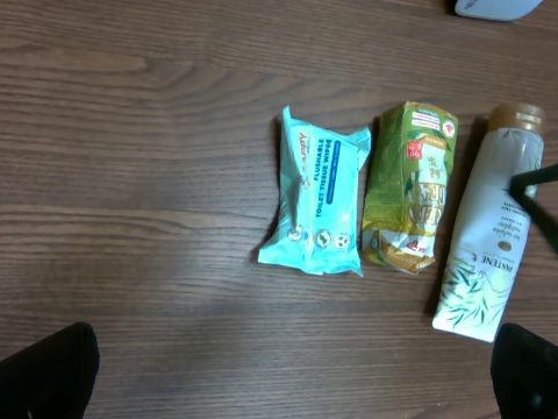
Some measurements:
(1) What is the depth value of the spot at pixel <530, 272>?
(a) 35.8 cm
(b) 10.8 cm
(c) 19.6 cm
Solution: a
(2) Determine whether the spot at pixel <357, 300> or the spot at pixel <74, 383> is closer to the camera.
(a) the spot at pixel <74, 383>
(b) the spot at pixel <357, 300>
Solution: a
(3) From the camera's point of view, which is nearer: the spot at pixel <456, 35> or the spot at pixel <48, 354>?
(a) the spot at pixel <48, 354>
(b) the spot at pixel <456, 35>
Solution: a
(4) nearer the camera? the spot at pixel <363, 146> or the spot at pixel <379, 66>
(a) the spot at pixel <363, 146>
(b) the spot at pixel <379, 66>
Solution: a
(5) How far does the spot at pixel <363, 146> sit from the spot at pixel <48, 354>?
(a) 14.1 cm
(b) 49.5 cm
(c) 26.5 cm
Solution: c
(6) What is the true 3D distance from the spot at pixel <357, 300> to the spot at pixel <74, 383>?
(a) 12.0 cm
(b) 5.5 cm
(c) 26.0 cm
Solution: c
